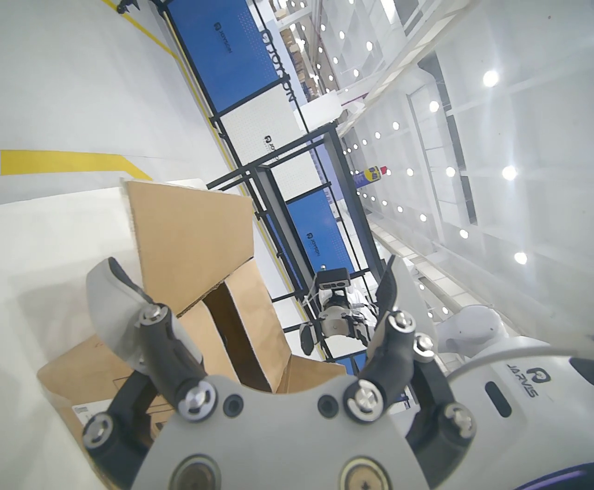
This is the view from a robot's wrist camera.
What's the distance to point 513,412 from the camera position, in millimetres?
roughly 325 mm
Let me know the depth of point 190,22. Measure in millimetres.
roughly 2551 mm
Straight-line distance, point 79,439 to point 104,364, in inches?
roughly 4.9 in
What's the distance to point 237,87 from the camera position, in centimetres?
roughly 274.3 cm
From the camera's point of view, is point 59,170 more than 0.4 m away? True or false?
true
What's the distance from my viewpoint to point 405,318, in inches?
roughly 3.3 in
